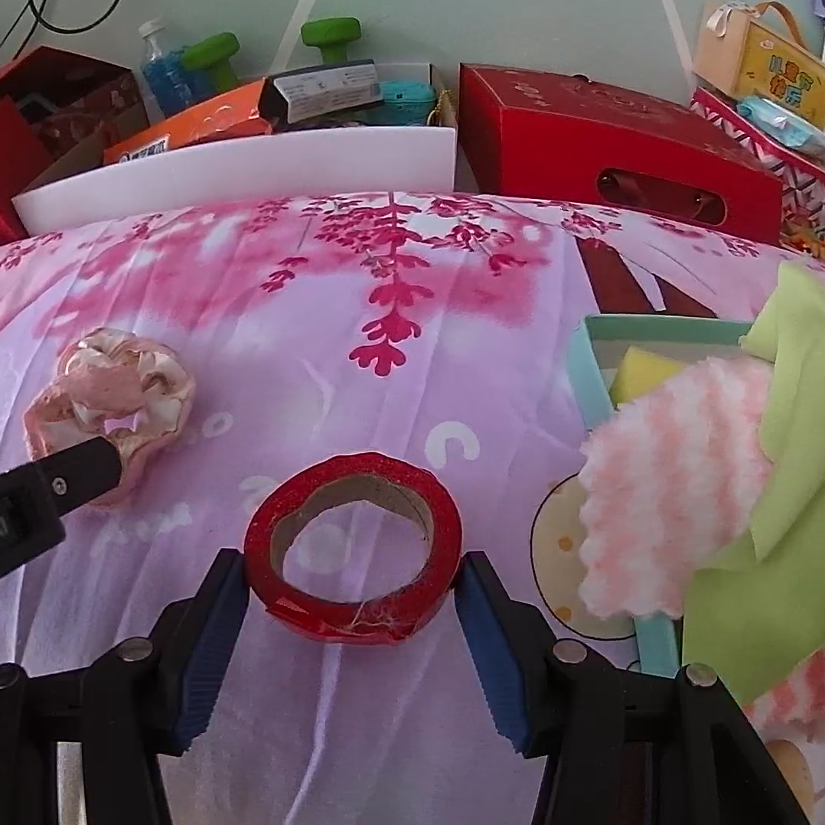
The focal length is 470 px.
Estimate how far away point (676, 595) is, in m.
0.098
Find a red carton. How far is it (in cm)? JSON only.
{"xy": [544, 135], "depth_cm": 30.9}
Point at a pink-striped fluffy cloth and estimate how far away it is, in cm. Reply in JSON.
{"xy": [676, 471], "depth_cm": 10.9}
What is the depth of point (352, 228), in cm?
26.4
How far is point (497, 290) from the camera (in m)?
0.223
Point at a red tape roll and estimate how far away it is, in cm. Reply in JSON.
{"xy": [374, 477], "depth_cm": 13.0}
